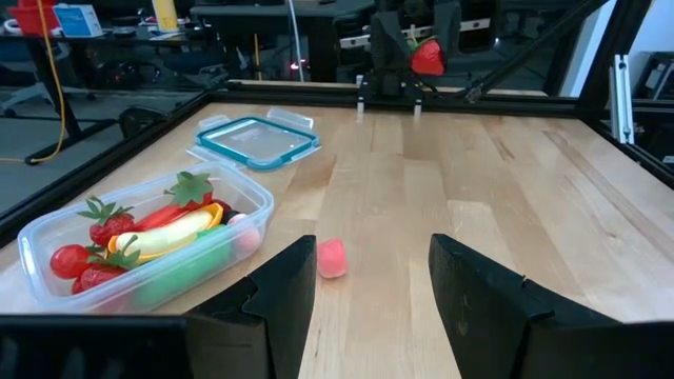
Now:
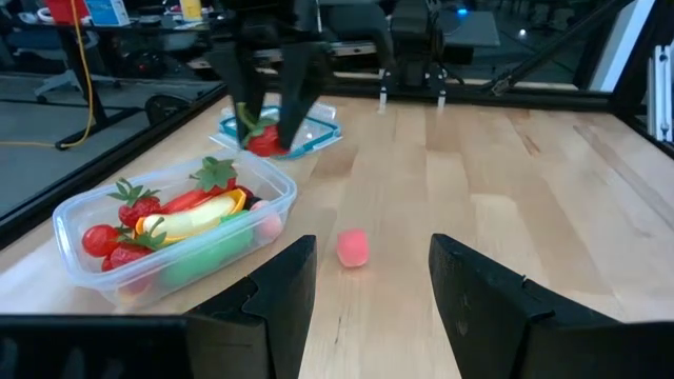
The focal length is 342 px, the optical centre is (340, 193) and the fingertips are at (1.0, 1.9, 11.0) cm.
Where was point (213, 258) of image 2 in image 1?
[189, 275]
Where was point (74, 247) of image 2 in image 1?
[41, 270]
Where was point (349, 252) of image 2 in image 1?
[327, 263]
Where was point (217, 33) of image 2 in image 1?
[193, 43]
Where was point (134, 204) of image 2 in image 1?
[106, 222]
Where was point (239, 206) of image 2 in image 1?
[216, 221]
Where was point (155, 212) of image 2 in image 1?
[128, 229]
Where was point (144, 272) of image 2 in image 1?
[117, 292]
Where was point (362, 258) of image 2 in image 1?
[341, 269]
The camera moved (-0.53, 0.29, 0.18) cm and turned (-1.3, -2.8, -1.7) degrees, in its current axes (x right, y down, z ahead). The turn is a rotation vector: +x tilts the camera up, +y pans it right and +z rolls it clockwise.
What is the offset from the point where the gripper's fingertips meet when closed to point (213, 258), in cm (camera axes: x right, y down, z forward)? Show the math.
Same point in image 1: (189, 275)
Lens distortion: small
Corrected for the turn = (189, 275) rotated by (1.3, 2.8, 1.7) degrees = (207, 261)
Shift in x = 207 - 213 = -6 px, too small to triangulate
Depth by eye: about 26.6 cm
Right of the camera = (x - centre x) * depth / focal length = (213 - 340) * 26.6 / 342 = -9.9 cm
Down from the camera = (y - centre y) * depth / focal length = (258 - 193) * 26.6 / 342 = 5.1 cm
From the fingertips = (right, down, depth) - fingertips = (-9.9, 5.1, 26.6) - (1.0, 1.9, 11.0) = (-10.9, 3.2, 15.6) cm
Between the fingers? no
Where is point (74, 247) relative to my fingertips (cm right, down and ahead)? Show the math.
Same point in image 1: (41, 270)
Lens distortion: small
Corrected for the turn = (41, 270) rotated by (1.3, 2.8, 1.7) degrees = (69, 251)
Shift in x = 69 - 74 = -5 px, too small to triangulate
Depth by eye: about 24.1 cm
Right of the camera: about -19.0 cm
Down from the camera: about 3.9 cm
From the fingertips = (right, down, depth) - fingertips = (-19.0, 3.9, 24.1) - (1.0, 1.9, 11.0) = (-20.0, 2.0, 13.1) cm
Between the fingers? no
